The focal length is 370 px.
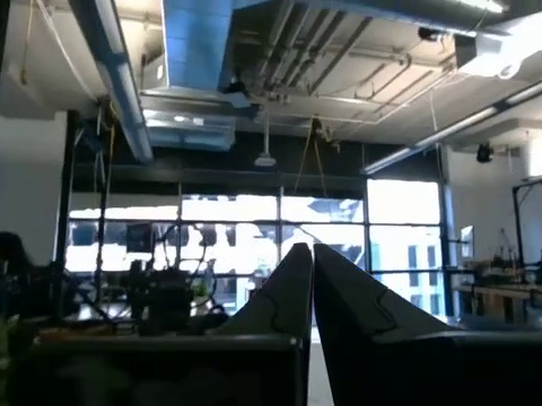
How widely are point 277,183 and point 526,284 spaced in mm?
2981

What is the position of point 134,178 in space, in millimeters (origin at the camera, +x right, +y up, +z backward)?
(-1722, 308, -4709)

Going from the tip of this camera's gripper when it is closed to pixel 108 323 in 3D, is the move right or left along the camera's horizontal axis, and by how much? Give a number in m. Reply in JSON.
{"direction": "left", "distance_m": 0.765}

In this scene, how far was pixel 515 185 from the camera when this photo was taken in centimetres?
438.5

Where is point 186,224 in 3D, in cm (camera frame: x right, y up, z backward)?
(-106.2, -27.8, -470.1)

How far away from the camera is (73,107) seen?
13.744ft

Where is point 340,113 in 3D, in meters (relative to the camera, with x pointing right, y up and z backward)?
(0.844, 1.088, -4.431)

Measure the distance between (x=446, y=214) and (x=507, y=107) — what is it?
4.978 ft

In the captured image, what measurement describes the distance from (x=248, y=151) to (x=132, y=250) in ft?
6.38

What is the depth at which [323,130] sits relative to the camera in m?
4.80

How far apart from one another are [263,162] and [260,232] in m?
0.93

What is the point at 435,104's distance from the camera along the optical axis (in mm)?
4169

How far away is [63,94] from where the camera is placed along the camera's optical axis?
395.0cm

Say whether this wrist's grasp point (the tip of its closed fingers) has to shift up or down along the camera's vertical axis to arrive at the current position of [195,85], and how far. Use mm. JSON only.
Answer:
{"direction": "up", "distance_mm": 1136}

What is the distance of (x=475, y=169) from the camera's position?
4.56 m

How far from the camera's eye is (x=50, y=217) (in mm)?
3828

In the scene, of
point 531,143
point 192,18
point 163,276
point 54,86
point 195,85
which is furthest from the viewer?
point 531,143

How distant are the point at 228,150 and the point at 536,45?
11.404ft

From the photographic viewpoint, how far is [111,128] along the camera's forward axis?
468.1 centimetres

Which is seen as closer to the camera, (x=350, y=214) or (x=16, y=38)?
(x=16, y=38)

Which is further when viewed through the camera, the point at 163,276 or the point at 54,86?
the point at 54,86

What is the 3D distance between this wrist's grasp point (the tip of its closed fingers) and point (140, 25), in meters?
3.61

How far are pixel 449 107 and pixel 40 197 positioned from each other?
15.164 ft

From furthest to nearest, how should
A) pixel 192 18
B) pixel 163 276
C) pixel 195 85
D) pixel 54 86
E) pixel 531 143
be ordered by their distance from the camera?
pixel 531 143
pixel 54 86
pixel 195 85
pixel 192 18
pixel 163 276

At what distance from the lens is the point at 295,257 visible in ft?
0.30

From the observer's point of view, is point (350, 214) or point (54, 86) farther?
point (350, 214)

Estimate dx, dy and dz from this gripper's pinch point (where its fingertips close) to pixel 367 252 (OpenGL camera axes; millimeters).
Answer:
(1258, -627, -4699)
